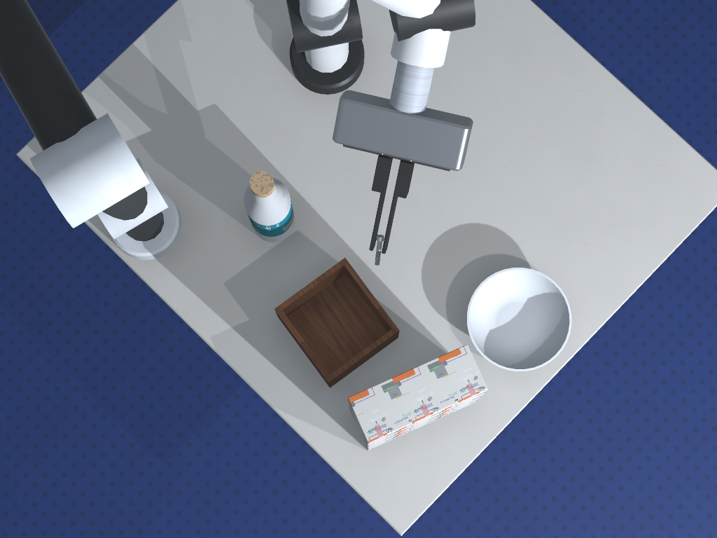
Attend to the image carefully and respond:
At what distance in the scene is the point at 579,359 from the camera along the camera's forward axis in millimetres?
2593

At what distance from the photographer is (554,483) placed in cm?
255.5

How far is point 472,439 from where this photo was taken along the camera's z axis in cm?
193.3

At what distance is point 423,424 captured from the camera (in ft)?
6.232

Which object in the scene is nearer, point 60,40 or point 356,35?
point 356,35

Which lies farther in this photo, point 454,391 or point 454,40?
point 454,40

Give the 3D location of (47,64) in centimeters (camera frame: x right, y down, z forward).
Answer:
(-28.6, -18.8, 131.0)

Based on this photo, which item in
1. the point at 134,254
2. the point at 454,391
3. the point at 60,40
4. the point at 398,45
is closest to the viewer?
the point at 398,45

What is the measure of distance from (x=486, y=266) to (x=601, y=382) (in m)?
0.698

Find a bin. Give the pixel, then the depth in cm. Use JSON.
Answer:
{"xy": [337, 322], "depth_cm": 195.9}

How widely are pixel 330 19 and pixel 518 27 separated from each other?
1.411 feet

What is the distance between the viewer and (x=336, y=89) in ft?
6.547

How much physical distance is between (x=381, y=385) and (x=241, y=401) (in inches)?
34.40

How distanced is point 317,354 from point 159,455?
0.720 metres

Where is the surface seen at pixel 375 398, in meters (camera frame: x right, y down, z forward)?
(0.021, 0.159, 1.746)

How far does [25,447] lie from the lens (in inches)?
101.22

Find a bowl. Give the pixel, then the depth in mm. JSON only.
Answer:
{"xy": [519, 319], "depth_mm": 1957}

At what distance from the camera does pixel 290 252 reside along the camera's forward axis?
1.979 metres

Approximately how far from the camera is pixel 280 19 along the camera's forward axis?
6.685ft
